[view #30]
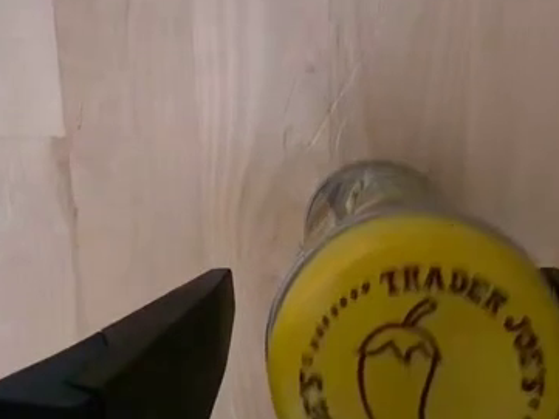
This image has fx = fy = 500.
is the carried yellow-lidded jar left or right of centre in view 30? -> right
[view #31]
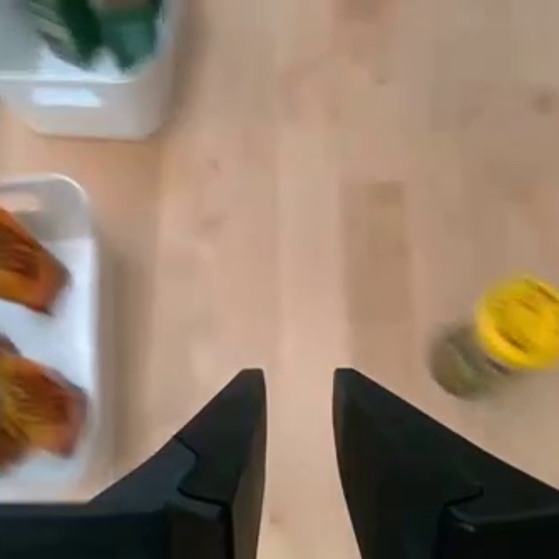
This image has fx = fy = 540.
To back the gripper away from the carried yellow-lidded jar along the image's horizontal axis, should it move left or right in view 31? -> left
